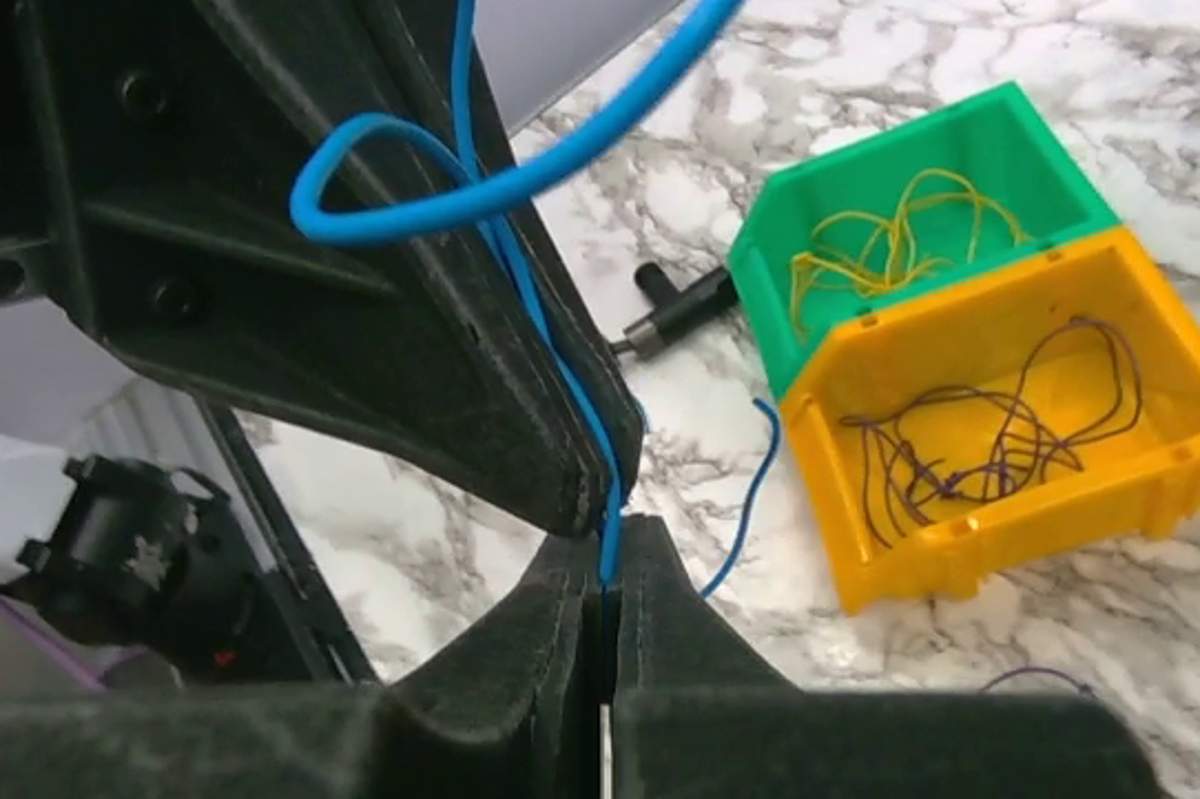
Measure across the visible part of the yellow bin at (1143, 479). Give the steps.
Actual span ≈ 12.9 cm
Edges: (981, 278), (1067, 548)
Span in pixels = √((1067 - 981)² + (548 - 278)²) = 283 px
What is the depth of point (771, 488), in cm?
47.6
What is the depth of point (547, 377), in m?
0.108
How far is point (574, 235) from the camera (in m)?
0.644
